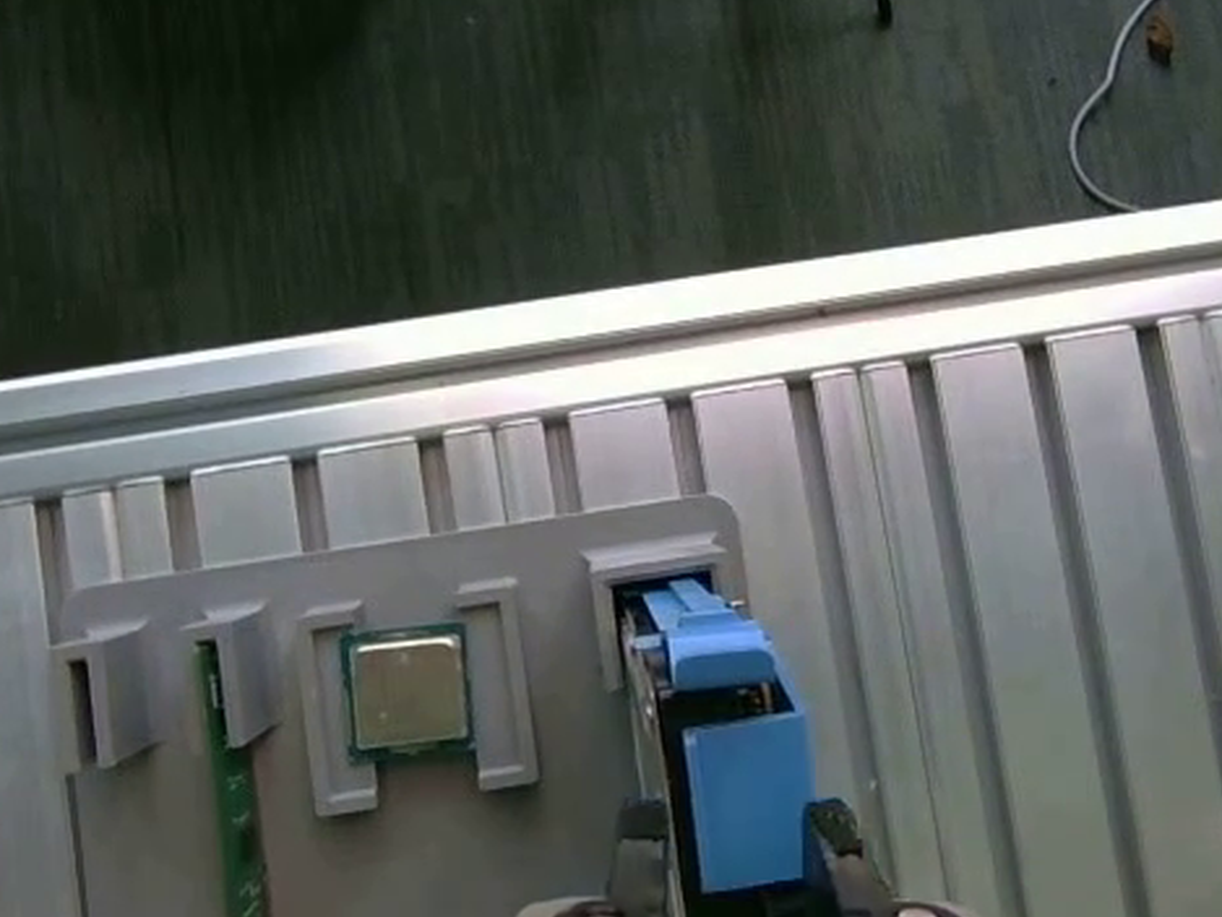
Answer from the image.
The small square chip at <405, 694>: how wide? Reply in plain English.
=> roughly 34 millimeters
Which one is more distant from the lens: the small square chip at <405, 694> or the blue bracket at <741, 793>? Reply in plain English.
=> The small square chip is deeper.
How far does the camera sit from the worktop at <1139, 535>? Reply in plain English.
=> About 335 millimeters.
